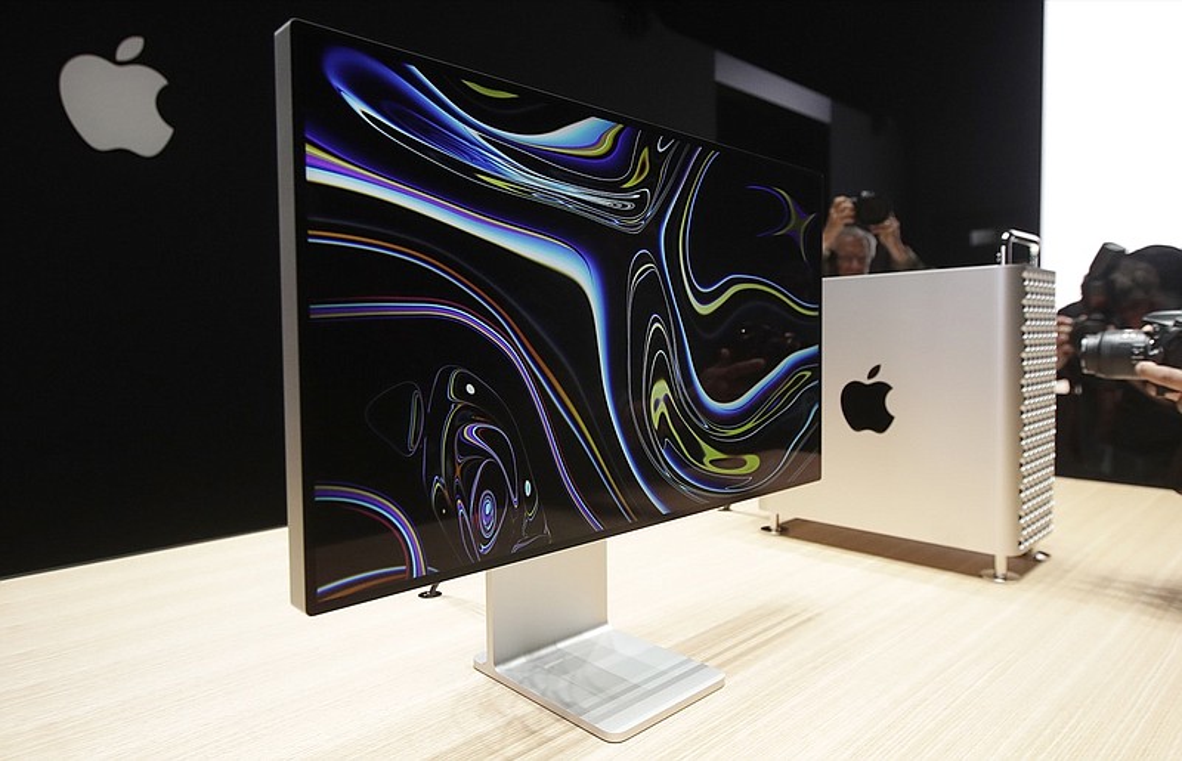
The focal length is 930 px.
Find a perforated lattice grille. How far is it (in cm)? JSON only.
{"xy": [1036, 410], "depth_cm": 145.8}
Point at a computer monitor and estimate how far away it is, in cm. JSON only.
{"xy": [519, 322], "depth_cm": 92.8}
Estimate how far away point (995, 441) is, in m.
1.40
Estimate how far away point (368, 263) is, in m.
0.83
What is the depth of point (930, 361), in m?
1.46
